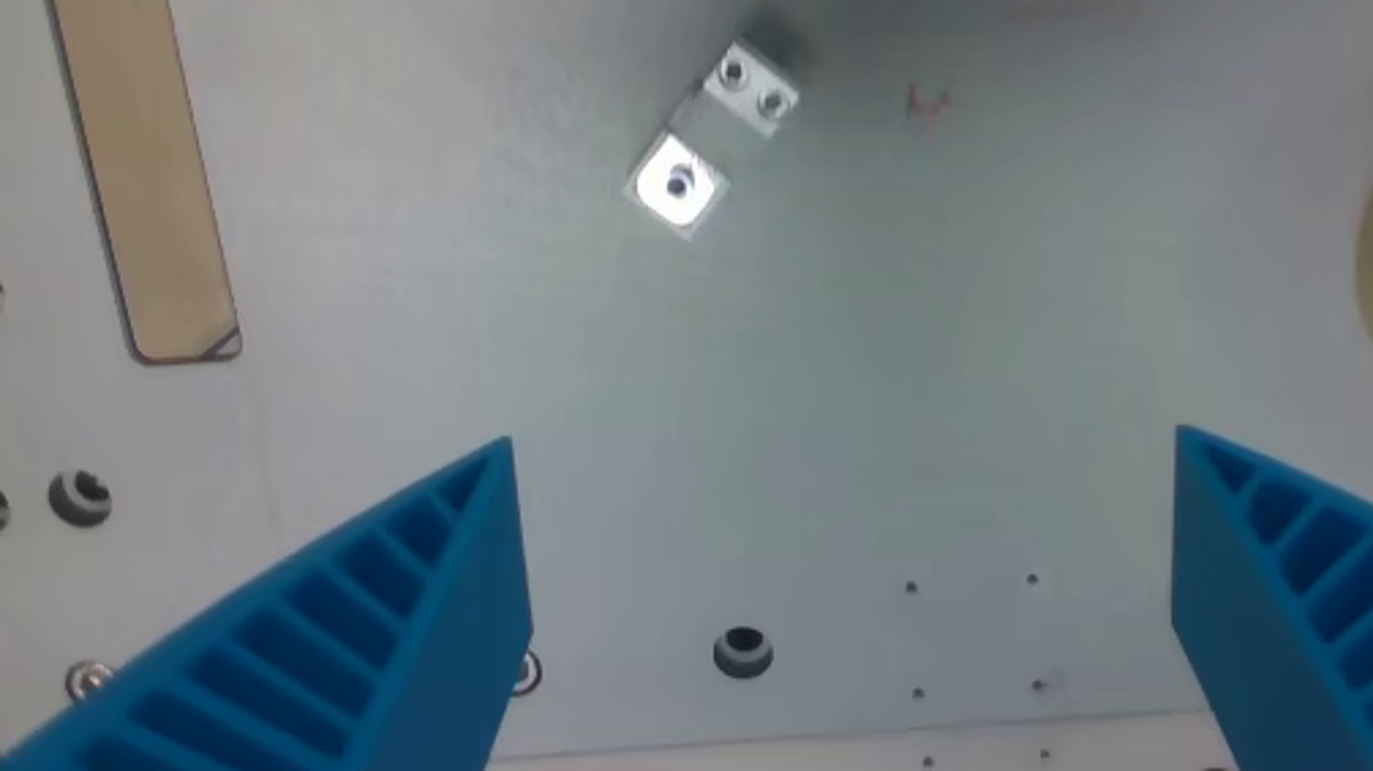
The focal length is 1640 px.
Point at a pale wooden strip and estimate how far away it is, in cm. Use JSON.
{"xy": [121, 9], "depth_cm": 43.5}
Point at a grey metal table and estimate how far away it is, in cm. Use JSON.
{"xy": [1042, 281], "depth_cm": 46.5}
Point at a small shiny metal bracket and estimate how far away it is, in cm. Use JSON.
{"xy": [709, 140], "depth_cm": 42.7}
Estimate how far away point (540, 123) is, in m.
0.45
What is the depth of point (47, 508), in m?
0.49
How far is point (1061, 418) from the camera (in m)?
0.48
